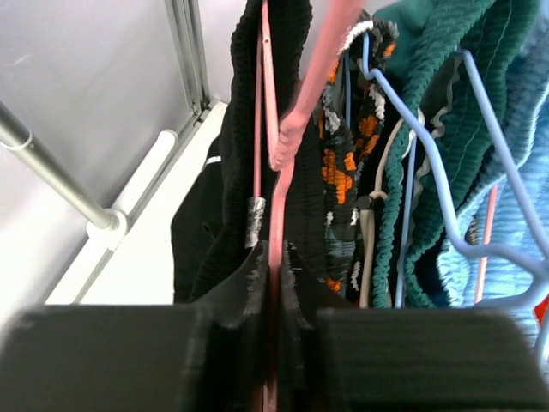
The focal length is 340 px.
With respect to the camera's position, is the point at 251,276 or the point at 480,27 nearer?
the point at 251,276

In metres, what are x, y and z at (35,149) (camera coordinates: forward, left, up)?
(0.292, 0.210, 0.048)

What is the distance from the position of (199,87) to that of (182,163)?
0.461ft

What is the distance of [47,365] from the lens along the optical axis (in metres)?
0.032

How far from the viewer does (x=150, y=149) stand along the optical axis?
55.7cm

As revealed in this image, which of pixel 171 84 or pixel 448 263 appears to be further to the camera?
pixel 171 84

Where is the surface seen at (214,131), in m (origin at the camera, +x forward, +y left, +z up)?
(0.581, 0.106, 0.126)

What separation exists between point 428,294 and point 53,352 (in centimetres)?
19.4

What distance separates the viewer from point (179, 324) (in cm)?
3.4

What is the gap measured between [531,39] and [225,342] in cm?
22.4

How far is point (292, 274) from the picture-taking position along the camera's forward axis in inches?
4.04

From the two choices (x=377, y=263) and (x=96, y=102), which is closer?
(x=377, y=263)

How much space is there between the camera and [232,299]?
0.084 m

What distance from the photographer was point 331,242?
200mm

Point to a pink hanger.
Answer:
[292,129]

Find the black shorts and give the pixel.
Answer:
(227,180)

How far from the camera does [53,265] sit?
1.491 ft

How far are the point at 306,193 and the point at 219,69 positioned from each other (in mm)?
430

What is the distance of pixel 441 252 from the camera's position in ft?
0.623
